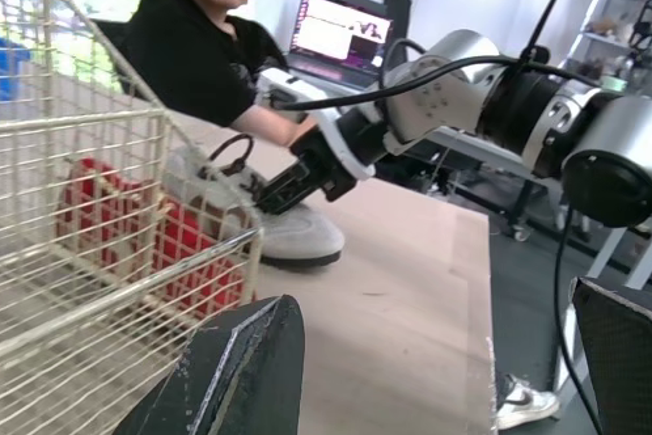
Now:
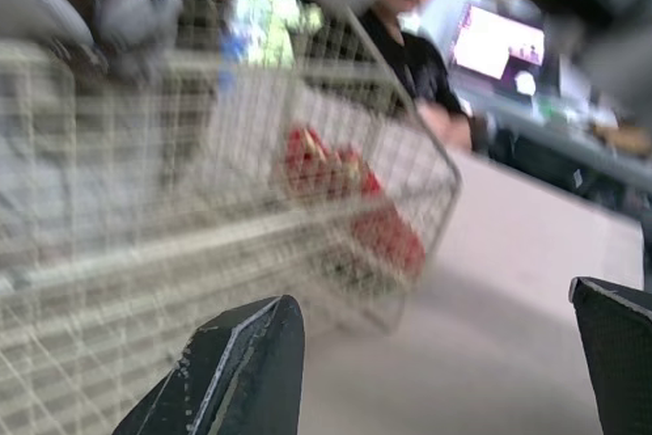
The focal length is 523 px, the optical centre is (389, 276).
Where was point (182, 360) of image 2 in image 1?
on the gripper
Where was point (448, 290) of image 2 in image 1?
hidden
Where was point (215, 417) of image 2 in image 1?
on the gripper
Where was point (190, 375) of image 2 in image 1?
on the gripper
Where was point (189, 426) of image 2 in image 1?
on the gripper
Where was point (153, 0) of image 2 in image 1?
out of view
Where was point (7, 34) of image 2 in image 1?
out of view
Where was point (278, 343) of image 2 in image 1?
on the gripper
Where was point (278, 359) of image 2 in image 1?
on the gripper
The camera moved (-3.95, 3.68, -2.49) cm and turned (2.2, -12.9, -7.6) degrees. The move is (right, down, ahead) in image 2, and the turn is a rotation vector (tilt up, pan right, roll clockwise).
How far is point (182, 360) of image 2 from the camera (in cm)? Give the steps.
Same point in image 1: it moves with the camera, so can't triangulate
Depth by eye ≈ 6.8 cm
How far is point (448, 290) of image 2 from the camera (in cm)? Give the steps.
Same point in image 1: hidden, so can't triangulate
Depth by eye ≈ 38.3 cm
